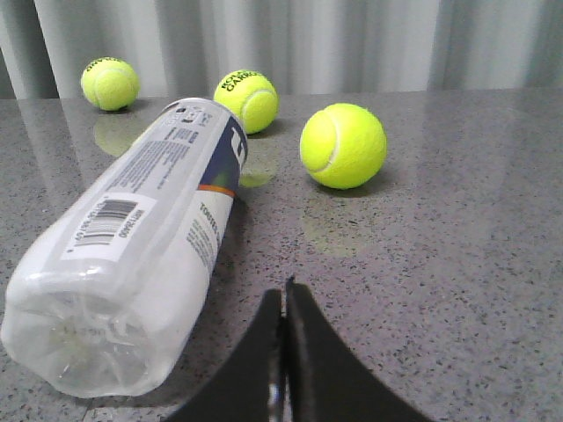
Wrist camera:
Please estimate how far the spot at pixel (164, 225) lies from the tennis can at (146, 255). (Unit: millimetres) Looks like 20 mm.
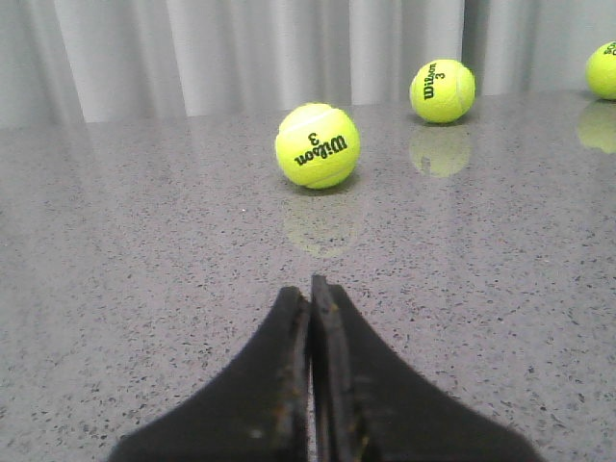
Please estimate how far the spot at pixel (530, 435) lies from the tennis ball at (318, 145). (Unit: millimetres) Looks like 228 mm.
